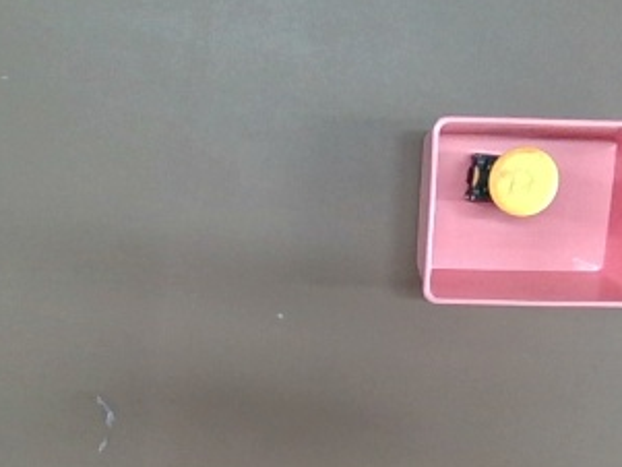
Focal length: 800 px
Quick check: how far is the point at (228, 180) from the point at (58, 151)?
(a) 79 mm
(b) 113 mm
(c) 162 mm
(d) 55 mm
b

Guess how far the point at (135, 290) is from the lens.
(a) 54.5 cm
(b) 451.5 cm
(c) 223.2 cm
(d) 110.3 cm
a

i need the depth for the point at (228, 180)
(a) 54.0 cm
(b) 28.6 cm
a

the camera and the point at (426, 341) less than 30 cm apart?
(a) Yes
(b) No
b

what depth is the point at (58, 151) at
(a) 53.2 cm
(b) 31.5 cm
a

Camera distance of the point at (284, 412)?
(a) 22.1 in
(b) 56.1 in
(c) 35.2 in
a

